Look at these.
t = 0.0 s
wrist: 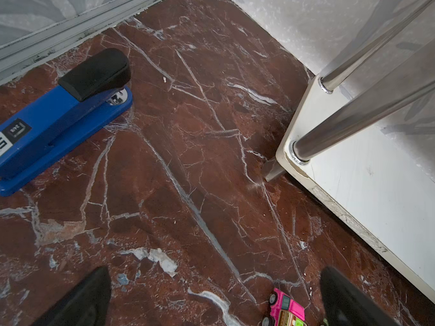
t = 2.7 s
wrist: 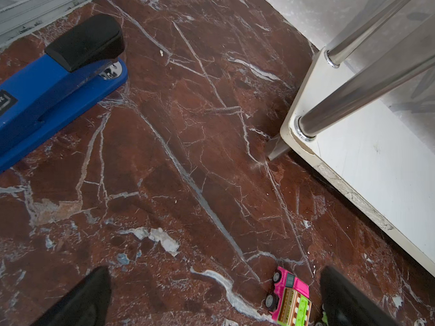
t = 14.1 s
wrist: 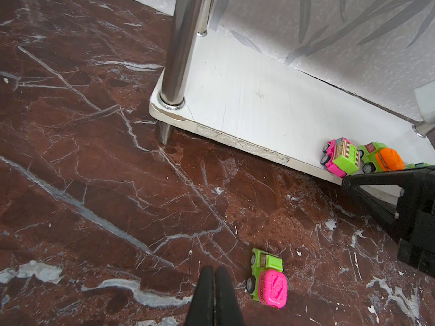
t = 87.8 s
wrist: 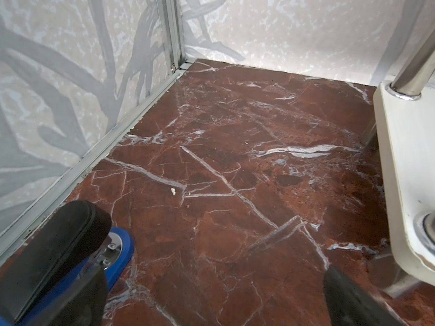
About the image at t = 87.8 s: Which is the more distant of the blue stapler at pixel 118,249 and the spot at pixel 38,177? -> spot at pixel 38,177
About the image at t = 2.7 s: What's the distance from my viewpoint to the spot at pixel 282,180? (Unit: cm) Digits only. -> 29
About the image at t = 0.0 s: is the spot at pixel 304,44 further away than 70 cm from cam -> no
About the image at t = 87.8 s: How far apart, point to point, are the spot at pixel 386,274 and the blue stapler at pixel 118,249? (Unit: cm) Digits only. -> 20
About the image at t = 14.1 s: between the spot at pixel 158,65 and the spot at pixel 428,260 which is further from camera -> spot at pixel 158,65
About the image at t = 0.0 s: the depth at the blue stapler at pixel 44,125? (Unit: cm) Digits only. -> 17
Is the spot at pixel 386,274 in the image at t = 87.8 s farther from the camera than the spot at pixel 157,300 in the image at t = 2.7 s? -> no
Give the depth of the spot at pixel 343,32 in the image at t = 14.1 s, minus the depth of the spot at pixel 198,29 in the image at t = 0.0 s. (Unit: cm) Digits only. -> 12
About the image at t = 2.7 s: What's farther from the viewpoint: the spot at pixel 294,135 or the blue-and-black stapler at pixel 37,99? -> spot at pixel 294,135
